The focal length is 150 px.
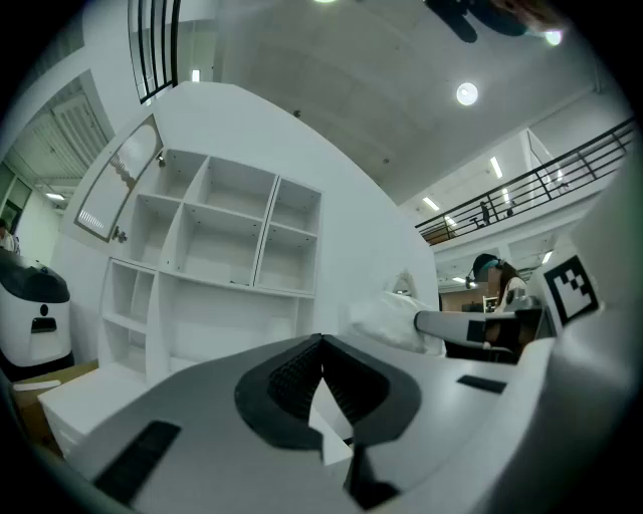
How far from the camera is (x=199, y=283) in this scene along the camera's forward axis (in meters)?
0.68

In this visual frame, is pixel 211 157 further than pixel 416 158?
No

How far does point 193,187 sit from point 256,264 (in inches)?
20.34

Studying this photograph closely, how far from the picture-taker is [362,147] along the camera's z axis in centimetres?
377.2

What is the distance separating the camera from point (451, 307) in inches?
223.99

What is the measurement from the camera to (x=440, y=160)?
3.20m

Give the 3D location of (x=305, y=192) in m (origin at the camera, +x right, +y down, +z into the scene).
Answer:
(-0.097, -0.409, 0.899)

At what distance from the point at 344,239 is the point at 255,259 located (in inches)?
30.40

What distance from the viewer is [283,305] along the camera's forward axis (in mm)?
869

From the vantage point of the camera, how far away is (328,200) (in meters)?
1.27

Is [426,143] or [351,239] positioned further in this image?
[426,143]

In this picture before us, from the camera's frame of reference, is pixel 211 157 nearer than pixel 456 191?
Yes

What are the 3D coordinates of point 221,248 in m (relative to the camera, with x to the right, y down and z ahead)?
(-0.571, -0.053, 0.775)

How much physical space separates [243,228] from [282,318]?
51.2cm

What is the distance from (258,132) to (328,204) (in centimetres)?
100.9

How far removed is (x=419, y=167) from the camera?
374.8cm

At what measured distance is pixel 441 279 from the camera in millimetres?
5218
